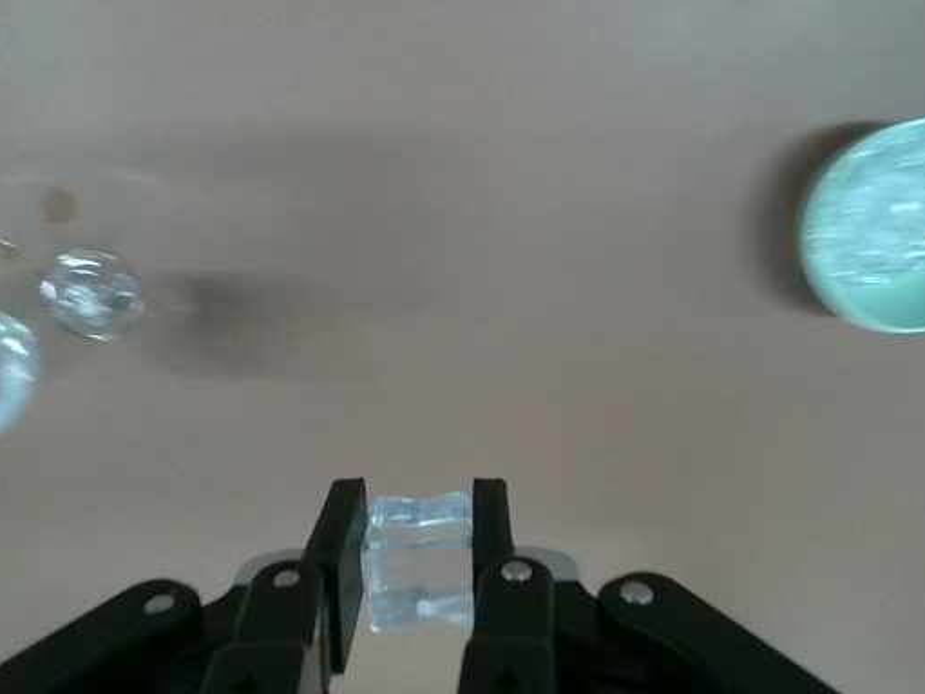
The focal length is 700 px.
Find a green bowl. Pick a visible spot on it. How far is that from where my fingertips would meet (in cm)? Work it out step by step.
Where the fingertips would meet: at (417, 517), depth: about 16.4 cm
Green bowl: at (922, 223), depth: about 44.2 cm
Forward = object depth - fingertip depth = 44.2 - 16.4 = 27.8 cm
Right of the fingertips: about 30.3 cm
Down from the fingertips: about -8.4 cm
Distance = sqrt(forward^2 + right^2 + down^2) = sqrt(27.8^2 + 30.3^2 + (-8.4)^2) = 42.0 cm
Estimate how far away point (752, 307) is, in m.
0.490
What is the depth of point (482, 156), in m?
0.470
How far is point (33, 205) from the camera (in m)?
0.492
